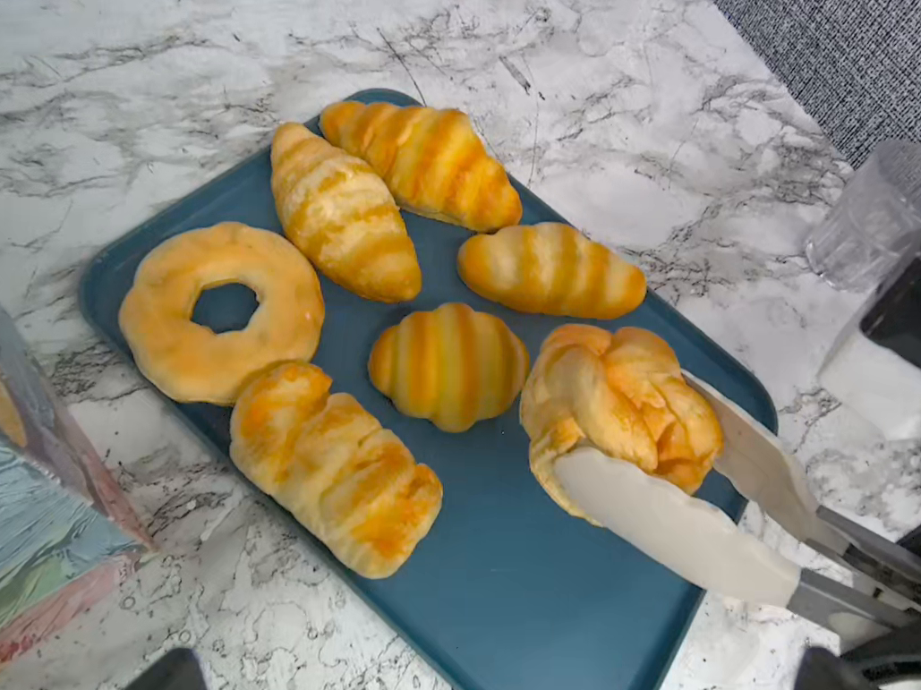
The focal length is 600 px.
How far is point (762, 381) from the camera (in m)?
0.434
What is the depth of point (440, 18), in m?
0.539
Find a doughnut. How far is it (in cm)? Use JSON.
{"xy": [191, 361], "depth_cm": 31.1}
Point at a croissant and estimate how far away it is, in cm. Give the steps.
Pixel: (310, 447)
Edges: (245, 388), (417, 542)
Size in the image = √((417 − 245)² + (542 − 388)²) = 231 px
True size ≈ 10.9 cm
Depth = focal length × true size / size in the image = 600 × 10.9 / 231 = 28.3 cm
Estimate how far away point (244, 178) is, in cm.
39.9
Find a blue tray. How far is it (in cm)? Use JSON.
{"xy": [524, 600], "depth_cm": 32.1}
